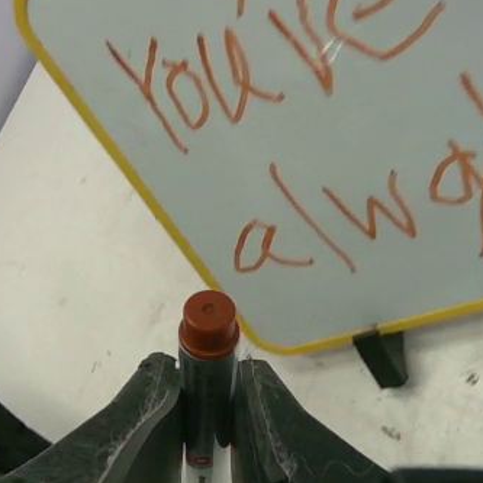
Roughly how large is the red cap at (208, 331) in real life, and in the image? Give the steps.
True span ≈ 1.2 cm
Endpoints: (208, 290), (208, 358)
Span in pixels = 358 - 290 = 68 px
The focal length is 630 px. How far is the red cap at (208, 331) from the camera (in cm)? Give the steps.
Distance from the camera = focal length × true span / span in pixels = 630 × 1.2 / 68 = 11.1 cm
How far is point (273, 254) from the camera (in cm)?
28.9
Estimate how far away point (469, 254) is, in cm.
25.6
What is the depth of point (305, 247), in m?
0.280
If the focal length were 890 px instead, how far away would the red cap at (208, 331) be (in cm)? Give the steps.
Distance from the camera = focal length × true span / span in pixels = 890 × 1.2 / 68 = 15.7 cm
